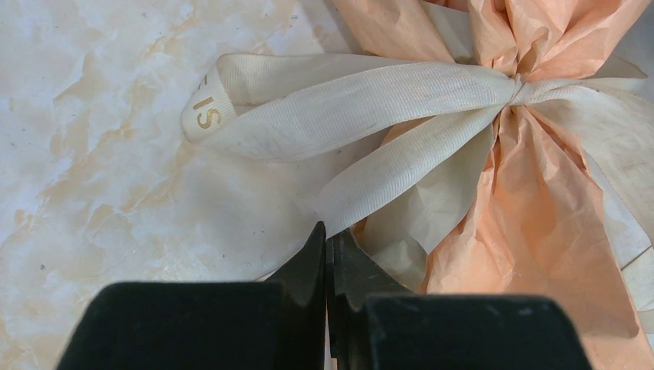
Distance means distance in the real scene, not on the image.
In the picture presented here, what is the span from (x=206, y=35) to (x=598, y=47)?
0.167m

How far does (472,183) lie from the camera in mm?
122

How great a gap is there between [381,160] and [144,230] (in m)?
0.119

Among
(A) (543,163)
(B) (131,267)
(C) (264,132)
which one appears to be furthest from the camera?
(B) (131,267)

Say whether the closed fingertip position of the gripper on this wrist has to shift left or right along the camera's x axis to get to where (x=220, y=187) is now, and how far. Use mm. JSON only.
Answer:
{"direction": "left", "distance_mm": 55}

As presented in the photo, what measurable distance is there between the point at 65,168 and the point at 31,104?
0.108 ft

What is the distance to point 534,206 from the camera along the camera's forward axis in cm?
12.3

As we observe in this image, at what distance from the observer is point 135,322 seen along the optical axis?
3.1 cm

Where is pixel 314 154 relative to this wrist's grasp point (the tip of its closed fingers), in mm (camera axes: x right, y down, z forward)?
(-8, -32, -8)

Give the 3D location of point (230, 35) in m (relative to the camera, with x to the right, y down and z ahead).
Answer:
(-0.050, -0.072, 0.160)

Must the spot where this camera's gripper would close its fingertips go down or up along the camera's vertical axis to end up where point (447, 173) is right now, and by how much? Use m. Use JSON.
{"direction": "up", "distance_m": 0.024}

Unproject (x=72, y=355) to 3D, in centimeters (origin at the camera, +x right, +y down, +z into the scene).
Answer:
(-2.4, 1.6, 3.0)

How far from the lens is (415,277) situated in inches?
4.96

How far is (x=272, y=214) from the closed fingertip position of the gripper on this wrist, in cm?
3.4

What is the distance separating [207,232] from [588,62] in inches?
7.04

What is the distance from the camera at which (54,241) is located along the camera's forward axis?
0.515 ft

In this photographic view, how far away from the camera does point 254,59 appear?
0.515 feet

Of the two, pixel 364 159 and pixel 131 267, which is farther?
pixel 131 267

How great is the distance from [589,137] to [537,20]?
5.0 cm

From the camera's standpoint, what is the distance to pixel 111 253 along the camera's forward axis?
0.523 feet

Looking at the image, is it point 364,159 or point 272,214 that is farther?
point 272,214

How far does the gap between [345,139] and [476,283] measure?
2.92 inches

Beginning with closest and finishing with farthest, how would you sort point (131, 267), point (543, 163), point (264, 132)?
point (543, 163)
point (264, 132)
point (131, 267)

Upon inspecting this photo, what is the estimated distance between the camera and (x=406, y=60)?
0.143 m

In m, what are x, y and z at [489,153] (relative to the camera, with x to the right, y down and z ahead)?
(0.058, -0.012, 0.123)

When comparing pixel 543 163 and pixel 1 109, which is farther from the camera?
pixel 1 109

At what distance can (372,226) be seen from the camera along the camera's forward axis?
136 mm
